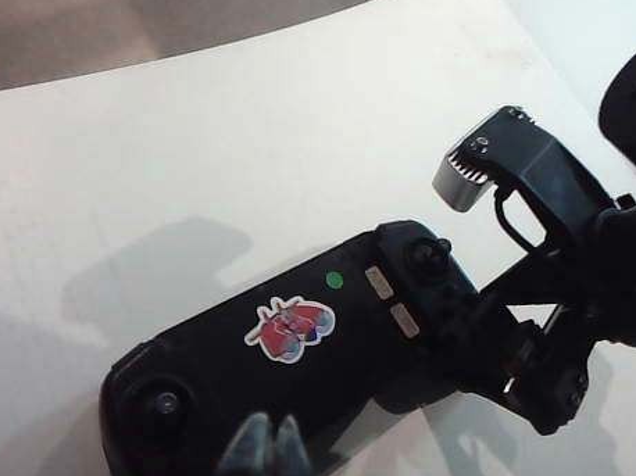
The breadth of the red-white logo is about four centimetres.
